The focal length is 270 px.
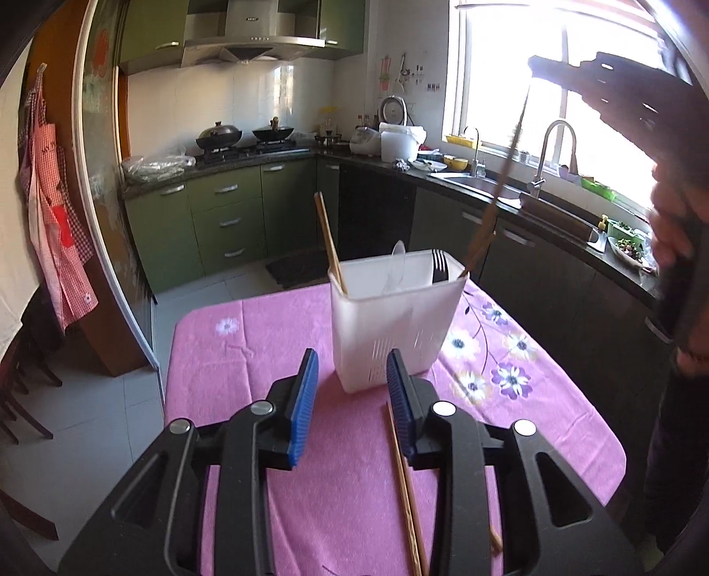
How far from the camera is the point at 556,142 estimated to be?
0.965 meters

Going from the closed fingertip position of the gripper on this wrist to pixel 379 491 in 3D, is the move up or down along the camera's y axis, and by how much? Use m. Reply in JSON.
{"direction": "down", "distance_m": 0.175}

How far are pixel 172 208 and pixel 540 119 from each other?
7.105ft

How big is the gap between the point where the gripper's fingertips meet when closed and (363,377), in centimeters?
19.9

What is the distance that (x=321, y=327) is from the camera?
1.420ft

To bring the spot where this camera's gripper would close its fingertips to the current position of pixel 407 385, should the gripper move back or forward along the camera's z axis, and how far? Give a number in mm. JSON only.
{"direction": "back", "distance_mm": 40}

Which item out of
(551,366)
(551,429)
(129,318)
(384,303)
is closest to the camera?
(384,303)

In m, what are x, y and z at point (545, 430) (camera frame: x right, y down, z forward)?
(0.267, 0.193, 0.268)

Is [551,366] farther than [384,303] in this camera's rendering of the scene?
Yes

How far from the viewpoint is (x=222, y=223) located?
1.557m

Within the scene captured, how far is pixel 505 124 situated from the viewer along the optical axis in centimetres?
119.7

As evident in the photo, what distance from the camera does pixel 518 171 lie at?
1.161 meters

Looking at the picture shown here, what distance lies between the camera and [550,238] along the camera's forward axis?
69.1cm

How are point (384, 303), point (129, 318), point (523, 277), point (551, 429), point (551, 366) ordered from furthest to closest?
point (129, 318) → point (523, 277) → point (551, 366) → point (551, 429) → point (384, 303)

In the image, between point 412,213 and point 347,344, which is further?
point 412,213

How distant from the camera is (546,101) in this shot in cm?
91.5

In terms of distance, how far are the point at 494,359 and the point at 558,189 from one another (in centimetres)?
119.3

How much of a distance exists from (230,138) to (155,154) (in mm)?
617

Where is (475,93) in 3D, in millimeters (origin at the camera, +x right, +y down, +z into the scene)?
(780, -1245, 1249)

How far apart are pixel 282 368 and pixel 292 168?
5.230ft

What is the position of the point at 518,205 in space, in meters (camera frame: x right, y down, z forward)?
(0.632, -0.322, 0.855)

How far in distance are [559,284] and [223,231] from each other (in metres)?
1.785

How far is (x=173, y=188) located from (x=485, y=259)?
5.332 feet

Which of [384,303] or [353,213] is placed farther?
[353,213]

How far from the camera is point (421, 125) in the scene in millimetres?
1541

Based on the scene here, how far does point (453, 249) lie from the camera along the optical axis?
3.500ft

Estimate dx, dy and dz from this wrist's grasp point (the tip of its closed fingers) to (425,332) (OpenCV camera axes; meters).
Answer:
(0.086, 0.014, 0.173)
